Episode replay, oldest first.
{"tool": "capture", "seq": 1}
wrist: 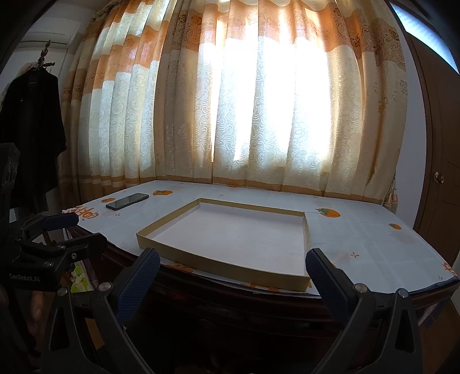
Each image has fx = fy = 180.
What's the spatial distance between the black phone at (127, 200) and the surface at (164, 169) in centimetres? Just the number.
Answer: 37.7
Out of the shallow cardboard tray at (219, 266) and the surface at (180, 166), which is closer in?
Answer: shallow cardboard tray at (219, 266)
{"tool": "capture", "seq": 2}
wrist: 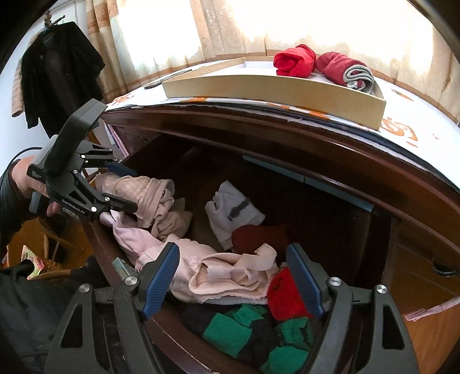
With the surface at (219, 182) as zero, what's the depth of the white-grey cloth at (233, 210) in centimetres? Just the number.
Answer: -8.5
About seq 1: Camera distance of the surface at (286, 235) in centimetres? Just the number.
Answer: 37.5
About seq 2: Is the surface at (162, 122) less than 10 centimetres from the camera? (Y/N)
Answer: N
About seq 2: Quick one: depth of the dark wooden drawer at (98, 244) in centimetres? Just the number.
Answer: 16.0
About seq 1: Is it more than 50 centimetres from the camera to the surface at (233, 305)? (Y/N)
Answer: N
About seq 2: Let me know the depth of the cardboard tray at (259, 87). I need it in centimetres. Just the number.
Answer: 15.2
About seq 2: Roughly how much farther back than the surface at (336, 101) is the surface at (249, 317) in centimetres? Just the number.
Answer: 2.7
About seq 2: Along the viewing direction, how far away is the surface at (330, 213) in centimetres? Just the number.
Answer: 23.6
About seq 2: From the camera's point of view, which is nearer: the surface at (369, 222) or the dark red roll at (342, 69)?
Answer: dark red roll at (342, 69)
